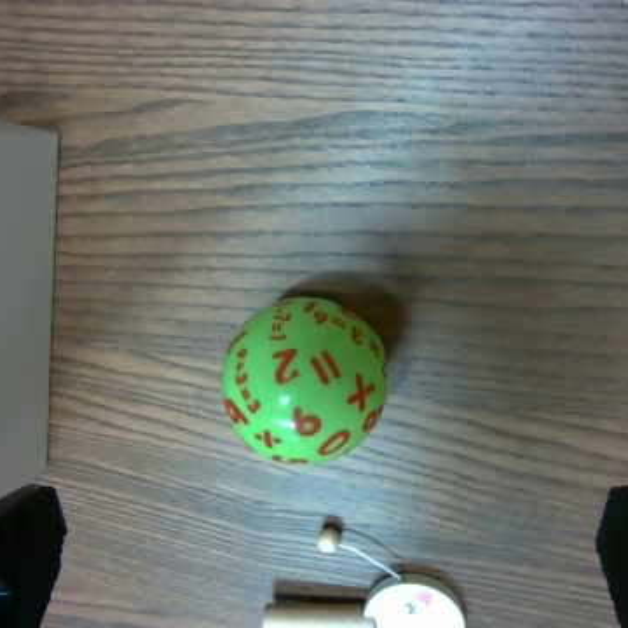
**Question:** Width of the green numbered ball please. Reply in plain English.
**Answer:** Approximately 61 mm.

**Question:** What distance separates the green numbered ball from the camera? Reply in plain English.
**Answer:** Around 198 mm.

